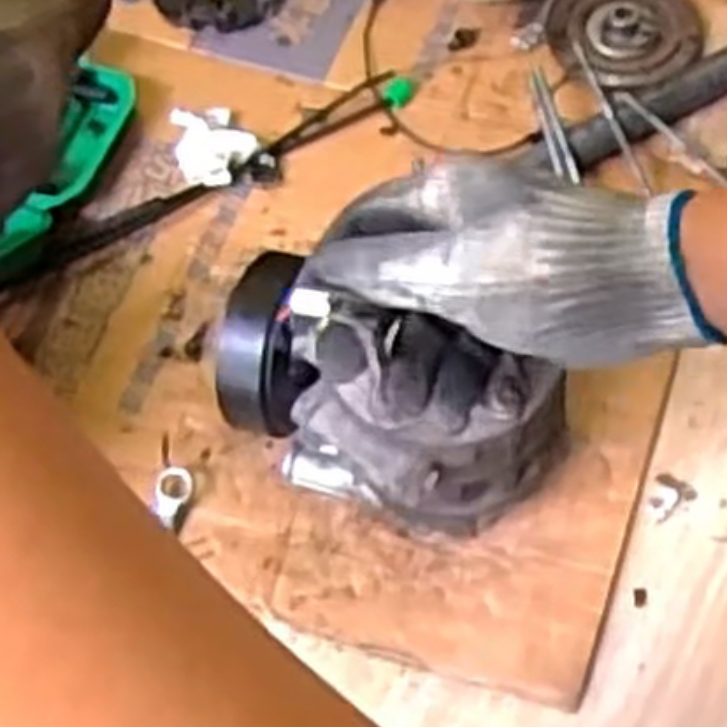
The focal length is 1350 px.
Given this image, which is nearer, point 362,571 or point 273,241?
point 362,571

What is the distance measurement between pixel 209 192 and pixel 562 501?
0.938ft

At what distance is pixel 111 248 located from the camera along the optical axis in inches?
32.17

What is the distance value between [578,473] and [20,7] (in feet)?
1.78

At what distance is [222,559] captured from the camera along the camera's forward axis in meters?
0.72

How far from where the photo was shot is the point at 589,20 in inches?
34.15

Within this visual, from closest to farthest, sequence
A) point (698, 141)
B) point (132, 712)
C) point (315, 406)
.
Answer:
1. point (132, 712)
2. point (315, 406)
3. point (698, 141)

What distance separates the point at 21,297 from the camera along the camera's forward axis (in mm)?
799

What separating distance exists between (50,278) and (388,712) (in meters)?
0.32

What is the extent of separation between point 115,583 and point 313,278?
13.93 inches

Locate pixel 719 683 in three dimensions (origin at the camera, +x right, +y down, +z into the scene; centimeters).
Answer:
(17.8, 16.0, 67.4)

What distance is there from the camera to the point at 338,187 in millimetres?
828

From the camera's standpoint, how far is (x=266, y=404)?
0.69 m

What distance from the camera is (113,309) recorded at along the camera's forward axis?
80.2cm

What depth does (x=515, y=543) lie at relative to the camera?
715 millimetres

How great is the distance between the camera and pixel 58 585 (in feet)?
0.44

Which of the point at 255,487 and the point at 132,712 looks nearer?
the point at 132,712

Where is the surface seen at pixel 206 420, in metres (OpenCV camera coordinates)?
(-0.086, 0.031, 0.764)

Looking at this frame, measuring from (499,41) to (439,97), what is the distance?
5.9cm

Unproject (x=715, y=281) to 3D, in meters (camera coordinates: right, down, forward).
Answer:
(0.117, -0.027, 0.440)

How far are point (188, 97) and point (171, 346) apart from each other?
0.584 ft

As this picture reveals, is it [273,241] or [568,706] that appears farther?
[273,241]

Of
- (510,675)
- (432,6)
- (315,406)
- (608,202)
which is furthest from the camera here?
(432,6)
